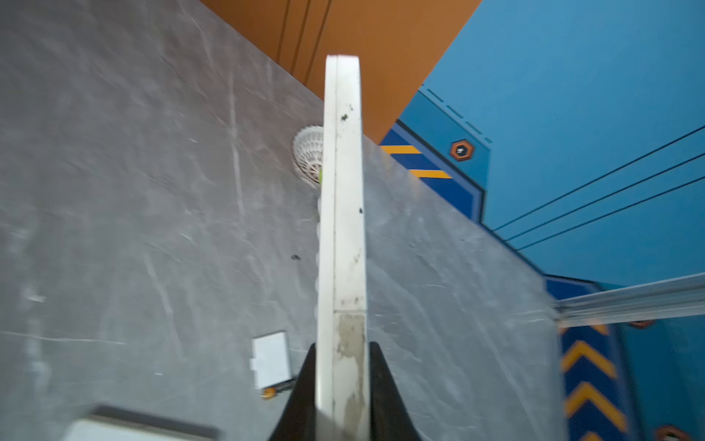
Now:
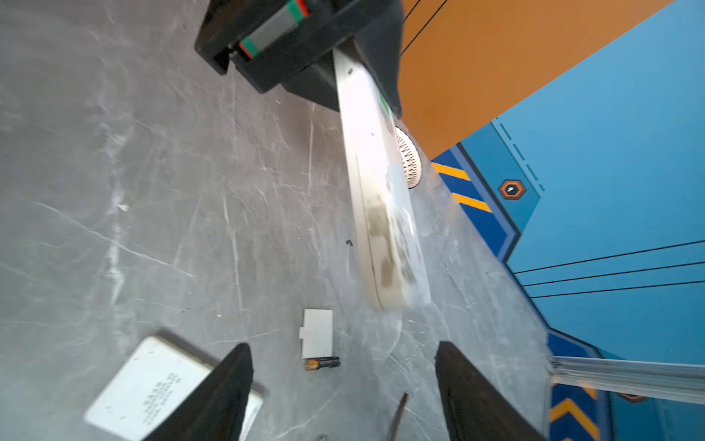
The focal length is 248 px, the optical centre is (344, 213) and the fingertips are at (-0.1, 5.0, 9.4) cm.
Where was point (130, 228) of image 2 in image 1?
[47, 317]
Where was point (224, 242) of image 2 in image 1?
[153, 300]
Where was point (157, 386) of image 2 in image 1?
out of view
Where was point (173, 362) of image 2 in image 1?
[107, 436]
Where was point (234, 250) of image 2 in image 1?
[165, 304]
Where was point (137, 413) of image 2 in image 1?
out of view
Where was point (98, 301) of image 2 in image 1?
[23, 398]
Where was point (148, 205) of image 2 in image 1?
[64, 288]
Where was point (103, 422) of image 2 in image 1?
out of view
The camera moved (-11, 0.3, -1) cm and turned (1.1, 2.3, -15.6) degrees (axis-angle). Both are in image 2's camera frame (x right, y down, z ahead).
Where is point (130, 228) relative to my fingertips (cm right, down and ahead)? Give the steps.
In image 1: (47, 317)
Lens distortion: small
With the camera's turn undone = (47, 317) rotated by (-1.1, -2.3, 15.6) degrees = (1, 238)
Disparity in x = 1 - 130 = -129 px
Pixels from centre = 1 - 344 = -343 px
Depth = (focal length * move right - pixels from centre * move ahead) / disparity = (248 * (-11) - (-343) * (-1)) / (-129) = (-2728 - 343) / (-129) = -3071 / (-129) = 23.8 cm
Right of the camera ~ -20.6 cm
Down from the camera ~ 1.3 cm
Offset = (right, down, depth) - fingertips = (-20.6, 1.3, 23.8) - (-0.1, 5.0, 9.4) = (-20.5, -3.7, 14.4) cm
If I closed now, would that point be between the fingertips? no
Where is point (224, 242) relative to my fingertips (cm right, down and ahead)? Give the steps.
In image 1: (153, 300)
Lens distortion: small
With the camera's turn undone = (153, 300) rotated by (-1.1, -2.3, 15.6) degrees = (118, 250)
Disparity in x = 118 - 224 = -106 px
Pixels from centre = 118 - 344 = -226 px
Depth = (focal length * move right - pixels from centre * move ahead) / disparity = (248 * (-11) - (-226) * (-1)) / (-106) = (-2728 - 226) / (-106) = -2954 / (-106) = 27.9 cm
Right of the camera ~ -13.6 cm
Down from the camera ~ 3.1 cm
Offset = (right, down, depth) - fingertips = (-13.6, 3.1, 27.9) - (-0.1, 5.0, 9.4) = (-13.5, -1.9, 18.5) cm
If I closed now, would that point be between the fingertips? no
